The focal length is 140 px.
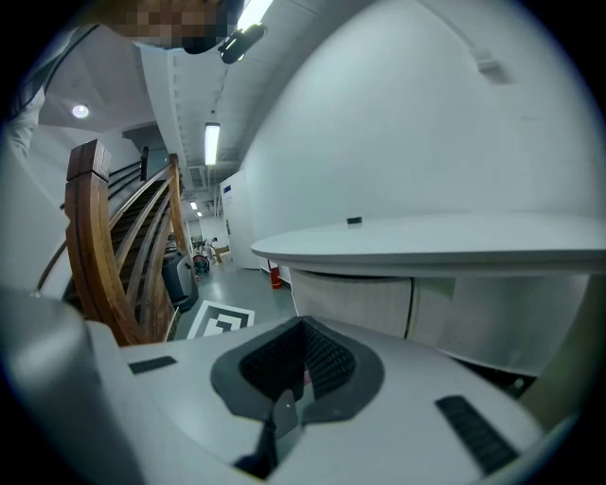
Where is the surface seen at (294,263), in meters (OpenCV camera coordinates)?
(-0.009, 0.020, 0.147)

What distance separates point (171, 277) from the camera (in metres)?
1.23

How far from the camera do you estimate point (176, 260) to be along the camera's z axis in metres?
1.34

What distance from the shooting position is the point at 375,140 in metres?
0.56

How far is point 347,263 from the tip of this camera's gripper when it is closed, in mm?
56

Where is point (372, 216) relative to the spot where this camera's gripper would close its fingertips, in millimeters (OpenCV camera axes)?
(357, -195, 574)

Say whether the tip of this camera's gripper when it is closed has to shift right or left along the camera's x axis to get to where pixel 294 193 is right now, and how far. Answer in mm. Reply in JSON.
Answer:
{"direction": "left", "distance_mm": 79}

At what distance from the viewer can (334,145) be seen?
0.75 m

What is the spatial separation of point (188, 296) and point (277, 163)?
1.85m

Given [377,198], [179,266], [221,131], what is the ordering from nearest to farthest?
1. [377,198]
2. [179,266]
3. [221,131]

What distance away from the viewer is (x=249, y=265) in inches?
108.53

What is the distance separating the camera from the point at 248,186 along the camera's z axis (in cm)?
227.9

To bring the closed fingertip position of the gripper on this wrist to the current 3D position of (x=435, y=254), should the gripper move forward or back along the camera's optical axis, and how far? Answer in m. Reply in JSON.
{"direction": "back", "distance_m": 0.036}

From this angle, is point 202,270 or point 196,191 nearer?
point 202,270

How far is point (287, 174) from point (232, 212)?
192.8cm

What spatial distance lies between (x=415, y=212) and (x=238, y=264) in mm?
3148

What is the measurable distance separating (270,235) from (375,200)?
1.45m

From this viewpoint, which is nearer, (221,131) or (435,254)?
(435,254)

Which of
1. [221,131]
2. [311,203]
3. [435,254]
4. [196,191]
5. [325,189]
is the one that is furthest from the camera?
[196,191]

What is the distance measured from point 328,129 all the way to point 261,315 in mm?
1573

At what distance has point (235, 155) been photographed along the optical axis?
2.56 m

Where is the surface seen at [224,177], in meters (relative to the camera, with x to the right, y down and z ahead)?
(-1.984, -1.682, 3.147)

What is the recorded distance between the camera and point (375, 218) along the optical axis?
667 mm

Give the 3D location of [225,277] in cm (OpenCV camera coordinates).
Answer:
(-147.9, 62.0, 249.0)

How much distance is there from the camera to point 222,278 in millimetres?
2451

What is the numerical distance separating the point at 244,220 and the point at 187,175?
1.76 metres

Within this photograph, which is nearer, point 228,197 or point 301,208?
point 301,208
